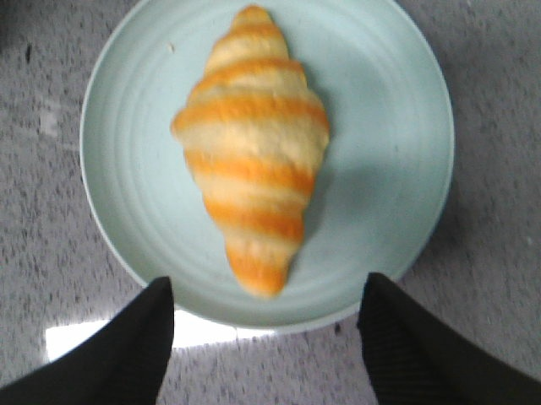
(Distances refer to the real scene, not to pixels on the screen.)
From pixel 296,251 to pixel 317,206 it is 0.03 m.
Of the pair pixel 123,319 and pixel 451,116, the one farther out is pixel 451,116.
Measured point to point, pixel 123,319 and pixel 42,363 are 0.20 m apart.
In camera coordinates, pixel 296,251 has a depth of 0.22 m.
The camera is separated from pixel 42,363 by 0.25 m.
Looking through the camera, pixel 166,179 is about 0.25 m away.
Measured point to point, pixel 18,290 and pixel 451,116 are 0.27 m apart.
